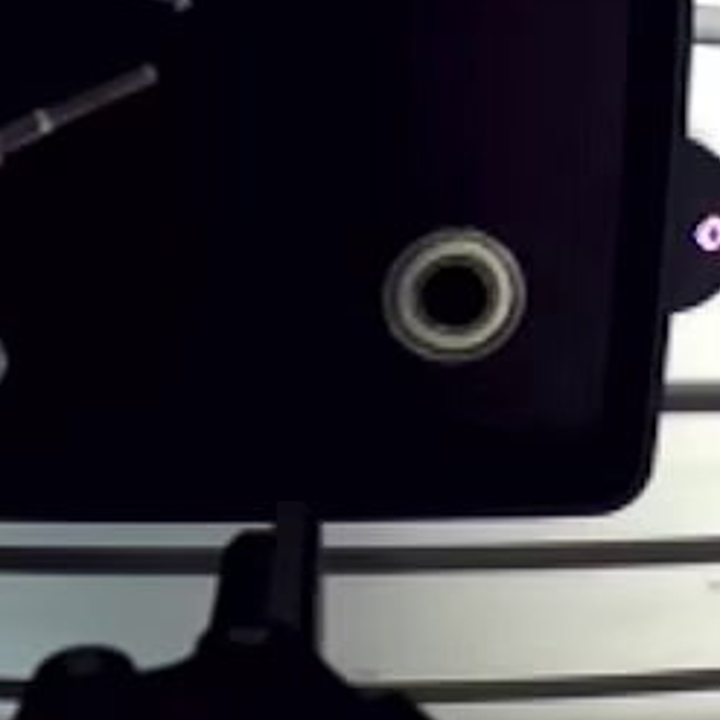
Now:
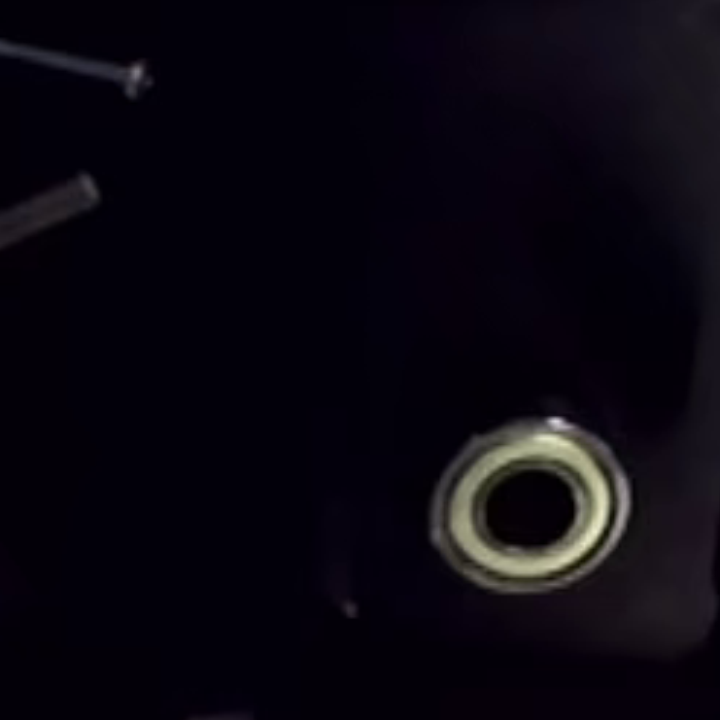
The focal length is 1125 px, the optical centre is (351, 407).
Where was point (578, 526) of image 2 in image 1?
[489, 309]
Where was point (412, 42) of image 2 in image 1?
out of view
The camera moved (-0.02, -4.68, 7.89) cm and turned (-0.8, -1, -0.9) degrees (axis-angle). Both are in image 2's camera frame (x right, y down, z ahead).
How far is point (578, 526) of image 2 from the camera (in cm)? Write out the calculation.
In image 1: (489, 309)
Lens distortion: small
With the camera's turn undone = (489, 309) rotated by (0.8, 1, 0.9) degrees = (511, 295)
Disparity in y = 295 - 526 = -231 px
Pixels from centre = 295 - 407 = -112 px
Depth = (focal length * move down - pixels from centre * move ahead) / disparity = (1125 * (-4.68) - (-112) * 7.89) / (-231) = (-5265 - (-883.68)) / (-231) = -4381.32 / (-231) = 19.0 cm
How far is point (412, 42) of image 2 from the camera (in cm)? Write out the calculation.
In image 1: out of view, so can't triangulate
Depth by eye ≈ 16.0 cm
